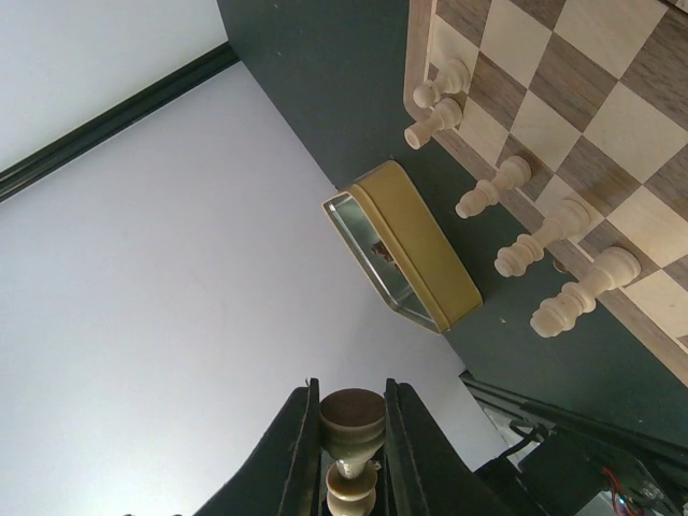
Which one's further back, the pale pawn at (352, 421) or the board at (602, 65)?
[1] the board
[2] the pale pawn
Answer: 1
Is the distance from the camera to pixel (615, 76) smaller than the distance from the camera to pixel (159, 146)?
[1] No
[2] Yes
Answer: 2
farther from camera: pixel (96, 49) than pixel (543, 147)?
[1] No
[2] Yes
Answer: 2
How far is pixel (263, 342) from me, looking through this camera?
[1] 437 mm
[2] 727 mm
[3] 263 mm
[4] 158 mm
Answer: 2
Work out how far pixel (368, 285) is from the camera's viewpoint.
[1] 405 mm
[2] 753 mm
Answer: 2
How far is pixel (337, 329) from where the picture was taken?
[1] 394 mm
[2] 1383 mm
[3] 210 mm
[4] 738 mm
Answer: 4
